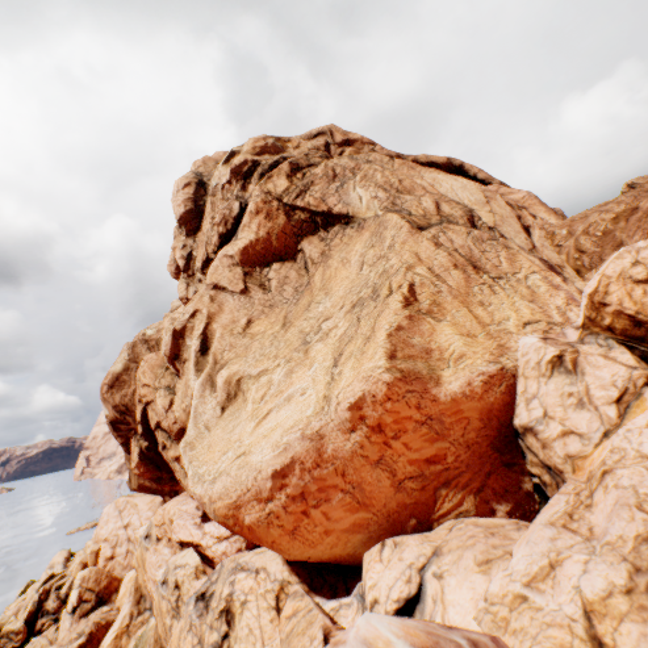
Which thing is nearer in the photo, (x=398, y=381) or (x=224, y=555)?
(x=398, y=381)

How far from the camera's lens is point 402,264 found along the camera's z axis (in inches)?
686

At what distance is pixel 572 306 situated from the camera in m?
17.3

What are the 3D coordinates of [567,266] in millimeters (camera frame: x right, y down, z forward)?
(11821, -2962, 21505)

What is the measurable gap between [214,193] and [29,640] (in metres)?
45.0

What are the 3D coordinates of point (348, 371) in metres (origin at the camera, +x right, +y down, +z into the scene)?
(0.76, 1.50, 14.25)

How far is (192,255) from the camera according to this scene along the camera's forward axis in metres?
24.7

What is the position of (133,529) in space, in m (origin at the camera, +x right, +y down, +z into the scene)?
(-20.20, 21.31, 44.58)

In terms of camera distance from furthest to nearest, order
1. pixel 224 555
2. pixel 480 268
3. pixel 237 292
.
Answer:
1. pixel 224 555
2. pixel 237 292
3. pixel 480 268

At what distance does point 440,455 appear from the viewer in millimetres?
14220

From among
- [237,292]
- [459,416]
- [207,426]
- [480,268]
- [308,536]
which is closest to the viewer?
[308,536]

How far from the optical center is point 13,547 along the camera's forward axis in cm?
7681

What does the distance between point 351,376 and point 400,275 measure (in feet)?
17.2

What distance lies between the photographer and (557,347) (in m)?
14.0

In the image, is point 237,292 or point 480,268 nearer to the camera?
point 480,268

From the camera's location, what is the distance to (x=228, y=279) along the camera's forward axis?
68.0ft

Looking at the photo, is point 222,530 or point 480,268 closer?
point 480,268

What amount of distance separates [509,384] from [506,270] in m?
6.21

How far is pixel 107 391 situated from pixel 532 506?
32884 mm

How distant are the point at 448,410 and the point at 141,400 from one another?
57.4ft

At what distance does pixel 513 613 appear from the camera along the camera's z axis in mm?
8716

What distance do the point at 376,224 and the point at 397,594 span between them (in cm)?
1498

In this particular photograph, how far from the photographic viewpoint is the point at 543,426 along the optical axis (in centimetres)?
1322
